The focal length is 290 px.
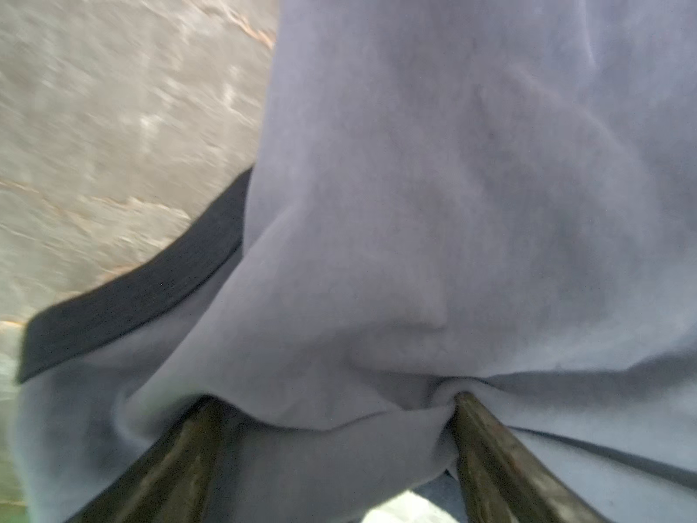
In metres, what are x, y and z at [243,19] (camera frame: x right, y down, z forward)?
(-0.033, -0.070, 0.087)

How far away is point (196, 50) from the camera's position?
8.7 cm

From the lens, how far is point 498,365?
10.0 cm

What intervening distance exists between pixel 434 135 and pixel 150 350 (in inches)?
4.29

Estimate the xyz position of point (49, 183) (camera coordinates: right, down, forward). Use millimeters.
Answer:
(-95, -23, 87)

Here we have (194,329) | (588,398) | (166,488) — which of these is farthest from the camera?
(588,398)

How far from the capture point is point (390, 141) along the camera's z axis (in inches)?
3.59

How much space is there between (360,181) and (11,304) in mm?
119

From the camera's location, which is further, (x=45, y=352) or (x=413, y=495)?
(x=413, y=495)

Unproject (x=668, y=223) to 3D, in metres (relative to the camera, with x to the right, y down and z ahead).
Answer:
(0.102, -0.011, 0.098)

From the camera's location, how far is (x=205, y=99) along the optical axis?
0.291 feet

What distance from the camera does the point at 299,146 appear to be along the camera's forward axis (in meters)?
0.09

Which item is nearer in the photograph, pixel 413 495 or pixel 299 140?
pixel 299 140

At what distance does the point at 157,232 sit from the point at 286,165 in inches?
1.85

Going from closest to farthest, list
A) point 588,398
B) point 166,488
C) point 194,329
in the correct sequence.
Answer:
point 166,488, point 194,329, point 588,398

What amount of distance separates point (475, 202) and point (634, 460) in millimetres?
99

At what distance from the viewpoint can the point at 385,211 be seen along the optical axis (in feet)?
0.30

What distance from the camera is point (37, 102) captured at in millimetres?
85

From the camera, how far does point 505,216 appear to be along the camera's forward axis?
97 mm

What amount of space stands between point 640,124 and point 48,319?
0.638 feet

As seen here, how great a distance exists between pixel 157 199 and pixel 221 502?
9.0 centimetres

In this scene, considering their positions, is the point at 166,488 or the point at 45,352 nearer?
the point at 166,488

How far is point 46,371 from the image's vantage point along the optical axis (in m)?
0.08
